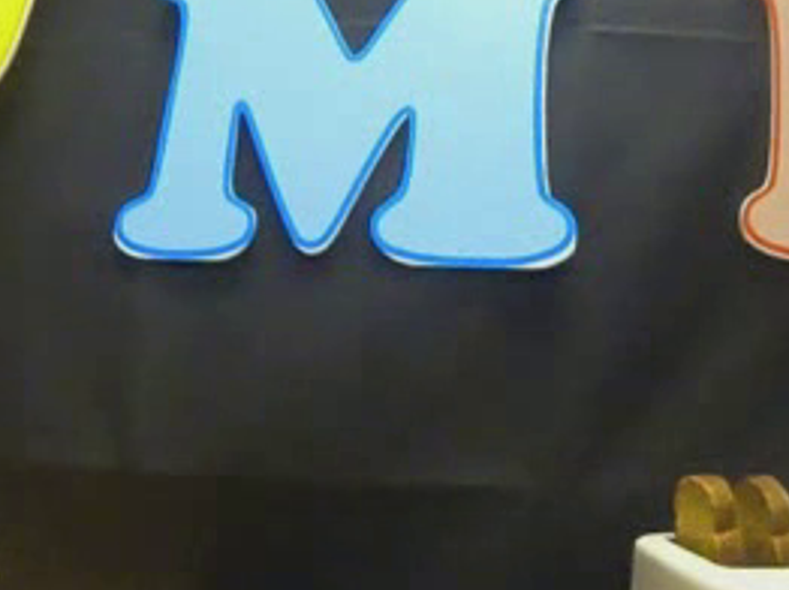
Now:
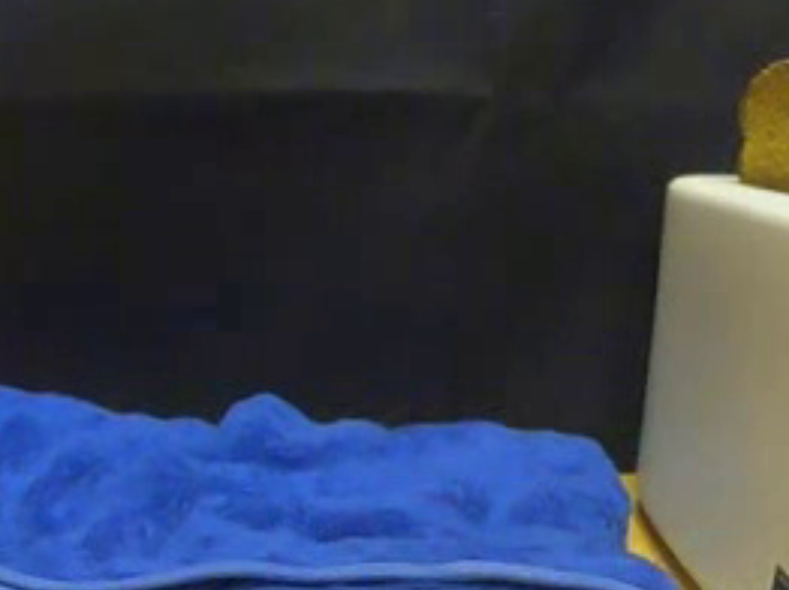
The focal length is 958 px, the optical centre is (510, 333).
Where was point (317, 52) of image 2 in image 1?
[431, 454]
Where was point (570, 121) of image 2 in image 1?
[582, 499]
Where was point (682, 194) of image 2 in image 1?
[640, 547]
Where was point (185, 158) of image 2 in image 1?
[351, 513]
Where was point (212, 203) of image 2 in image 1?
[367, 540]
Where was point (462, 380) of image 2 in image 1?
out of view
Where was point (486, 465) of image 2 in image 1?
out of view
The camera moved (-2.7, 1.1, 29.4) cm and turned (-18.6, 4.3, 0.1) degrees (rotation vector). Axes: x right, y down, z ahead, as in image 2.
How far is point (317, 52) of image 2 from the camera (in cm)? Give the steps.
Same point in image 1: (431, 454)
Lens distortion: too large to triangulate
Depth by eye ≈ 39.2 cm
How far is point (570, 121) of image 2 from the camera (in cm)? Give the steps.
Same point in image 1: (582, 499)
Lens distortion: too large to triangulate
Depth by eye ≈ 41.7 cm
